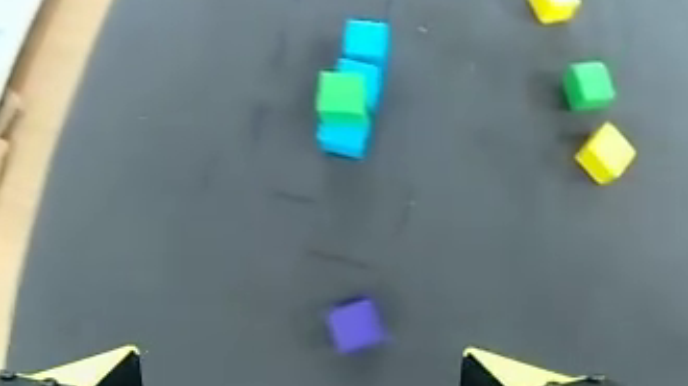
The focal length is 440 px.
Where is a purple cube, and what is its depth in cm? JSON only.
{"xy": [355, 322], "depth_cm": 28.9}
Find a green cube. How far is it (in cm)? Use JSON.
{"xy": [586, 82], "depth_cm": 28.0}
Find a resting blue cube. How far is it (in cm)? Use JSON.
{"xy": [359, 65], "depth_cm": 32.0}
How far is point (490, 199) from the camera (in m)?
0.31
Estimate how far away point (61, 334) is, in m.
0.36
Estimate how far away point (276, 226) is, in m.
0.34
